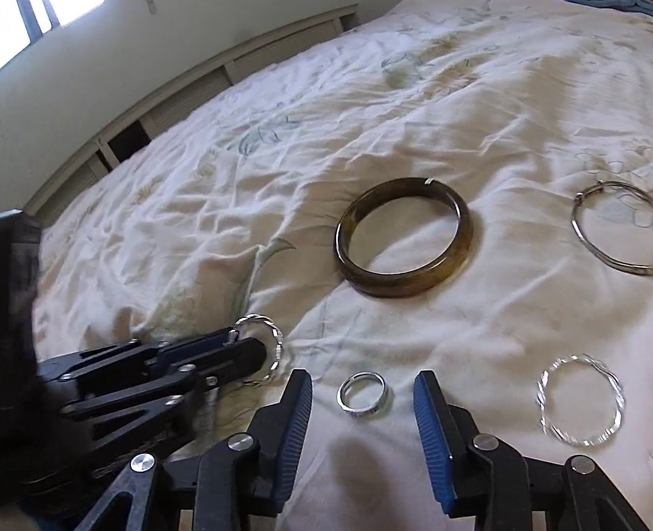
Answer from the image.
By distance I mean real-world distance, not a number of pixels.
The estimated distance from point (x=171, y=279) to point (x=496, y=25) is 85.0 cm.
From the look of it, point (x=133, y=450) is 8.4 cm from the camera.
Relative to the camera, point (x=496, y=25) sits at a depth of 56.3 cm.
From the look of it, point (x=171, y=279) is 18.8 cm from the camera.
